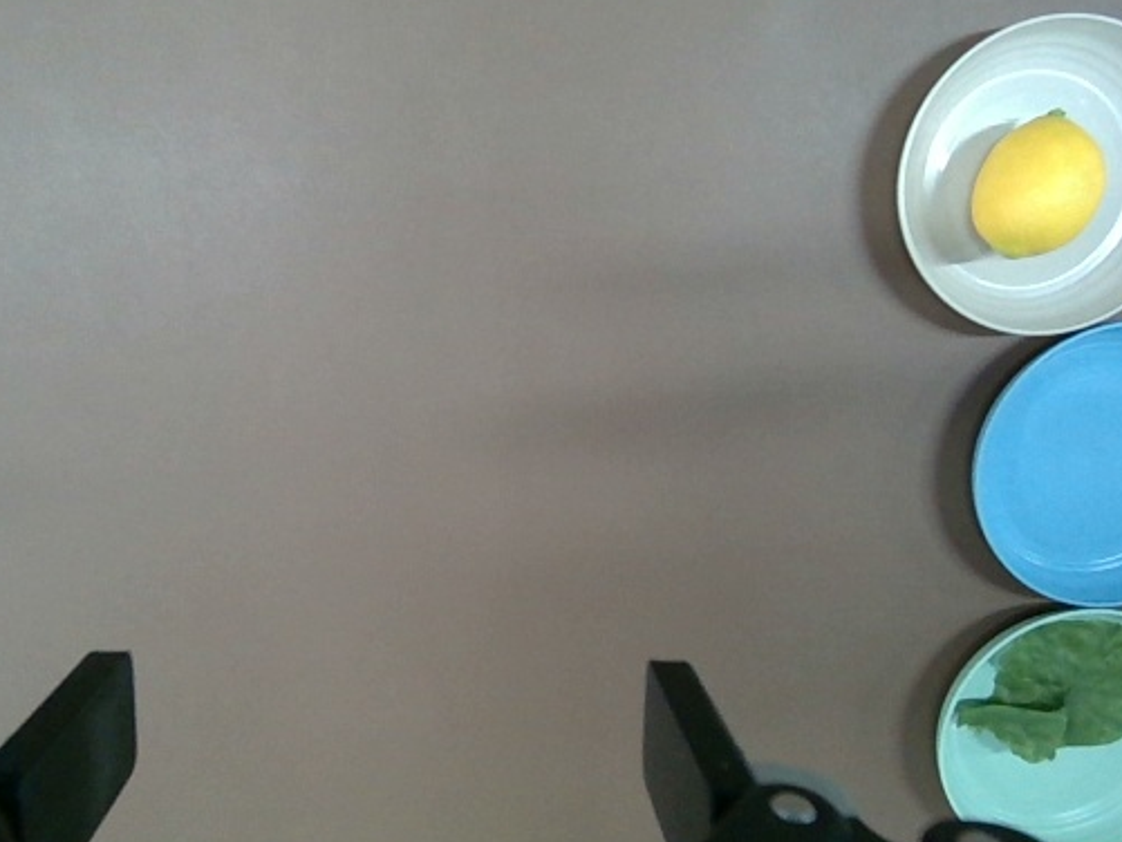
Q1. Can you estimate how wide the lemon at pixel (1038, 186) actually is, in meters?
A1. About 0.069 meters

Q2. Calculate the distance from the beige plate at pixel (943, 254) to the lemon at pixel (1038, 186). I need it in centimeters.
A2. About 6.7 centimeters

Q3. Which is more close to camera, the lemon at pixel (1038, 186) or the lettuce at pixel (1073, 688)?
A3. The lemon

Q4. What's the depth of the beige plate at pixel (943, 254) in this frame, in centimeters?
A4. About 55.7 centimeters

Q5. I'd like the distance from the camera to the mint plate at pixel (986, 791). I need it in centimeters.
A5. About 62.1 centimeters

